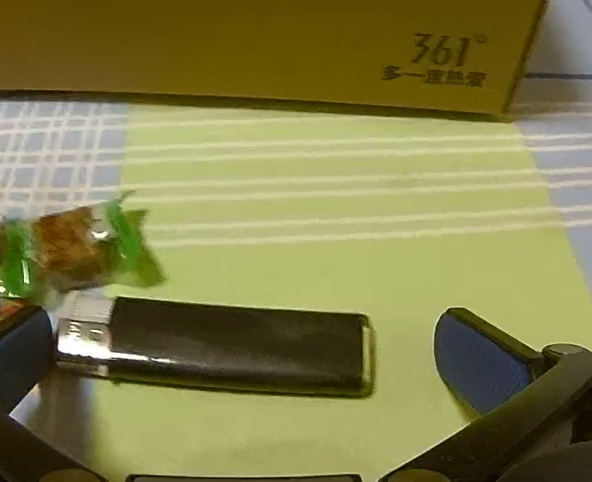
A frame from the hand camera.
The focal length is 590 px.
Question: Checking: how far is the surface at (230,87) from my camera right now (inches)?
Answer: 8.1 in

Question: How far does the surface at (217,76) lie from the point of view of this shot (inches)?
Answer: 7.9 in

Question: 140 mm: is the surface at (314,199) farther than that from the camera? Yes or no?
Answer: Yes

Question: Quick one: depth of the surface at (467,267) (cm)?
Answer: 17.9 cm

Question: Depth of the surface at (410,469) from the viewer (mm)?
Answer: 66 mm

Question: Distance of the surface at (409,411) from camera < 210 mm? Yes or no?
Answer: Yes

